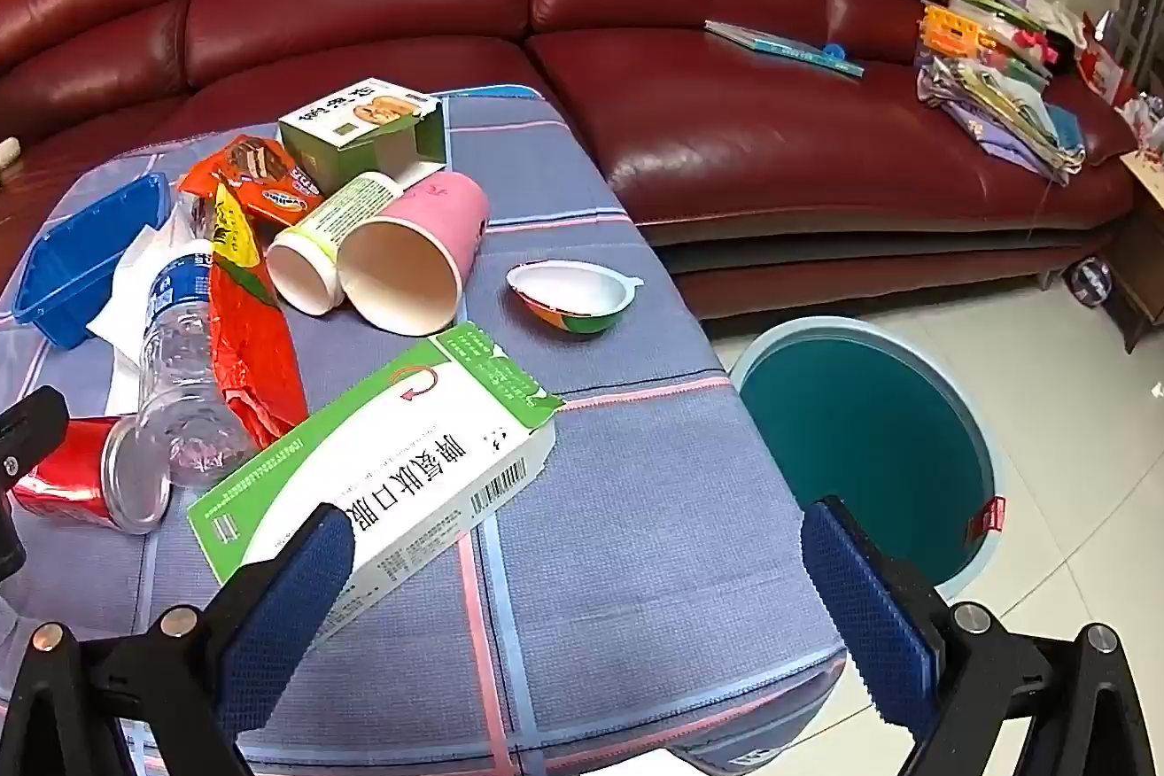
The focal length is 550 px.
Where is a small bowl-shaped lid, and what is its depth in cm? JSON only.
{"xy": [576, 296], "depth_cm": 29.7}
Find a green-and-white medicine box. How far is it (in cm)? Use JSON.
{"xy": [381, 474], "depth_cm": 20.2}
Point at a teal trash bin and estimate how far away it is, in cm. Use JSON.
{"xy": [868, 438], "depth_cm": 43.3}
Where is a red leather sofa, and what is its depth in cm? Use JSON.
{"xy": [674, 75], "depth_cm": 74.9}
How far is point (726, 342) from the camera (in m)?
0.967
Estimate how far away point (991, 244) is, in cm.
87.9
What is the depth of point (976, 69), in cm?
76.3
